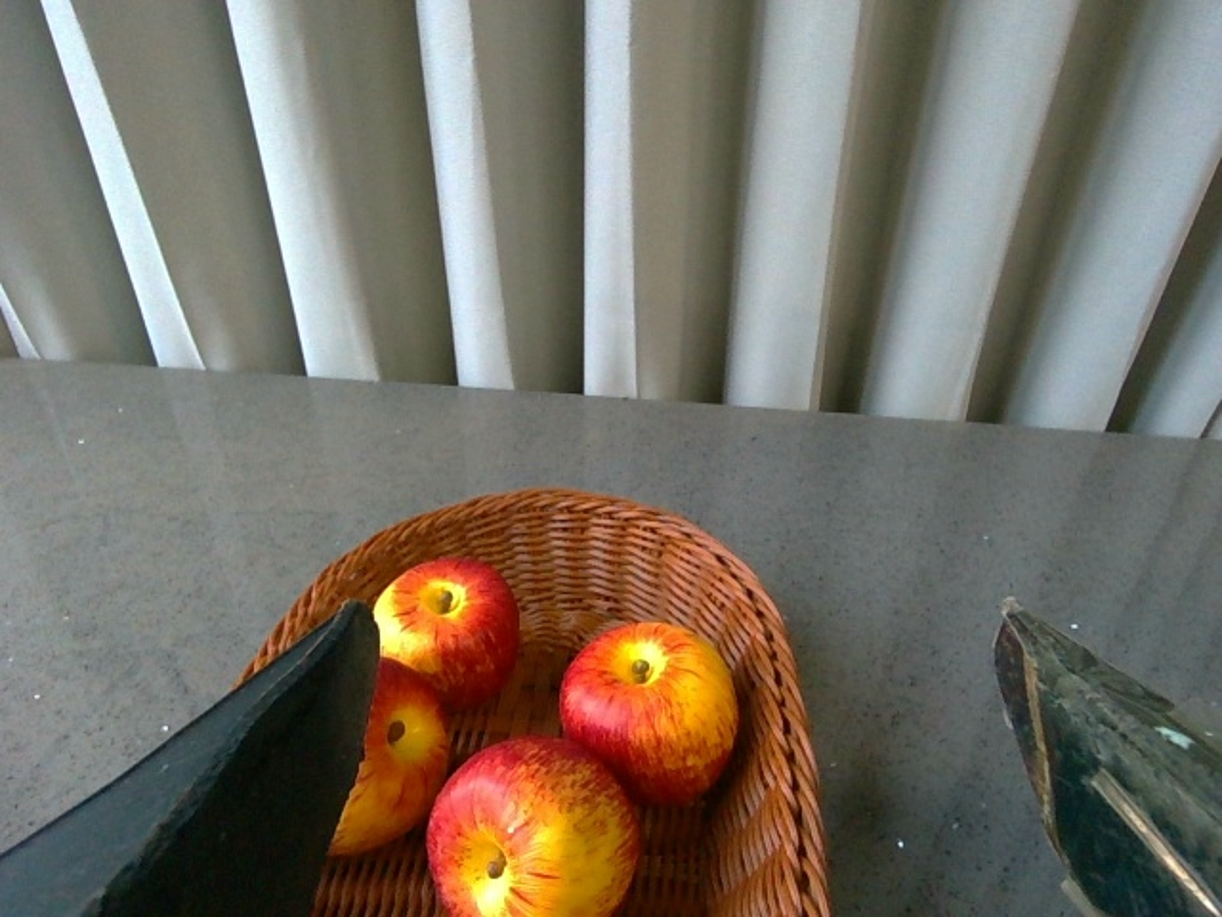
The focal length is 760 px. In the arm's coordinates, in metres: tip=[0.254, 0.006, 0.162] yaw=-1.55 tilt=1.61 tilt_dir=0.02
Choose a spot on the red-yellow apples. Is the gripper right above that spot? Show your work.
Red-yellow apples: at (652, 705)
Going straight down, the gripper lands: below the picture
Gap right in the picture ≈ 0.012 m
Gap up in the picture ≈ 0.134 m
Picture right, in the arm's axes = (cos(yaw), sin(yaw)) = (cos(-1.55), sin(-1.55)) = (0.021, -1.000)
Picture up, in the arm's axes = (-sin(yaw), cos(yaw)) = (1.000, 0.021)
Move = gap right × picture right + gap up × picture up = 0.012 × (0.021, -1.000) + 0.134 × (1.000, 0.021) = (0.134, -0.009) m
Goal = tip + move = (0.254, 0.006) + (0.134, -0.009) = (0.388, -0.003) m
Distance to move = √(0.134² + (-0.009)²) = 0.134 m
Lined up (within 0.02 m)? 0.134 ≥ 0.02, so no
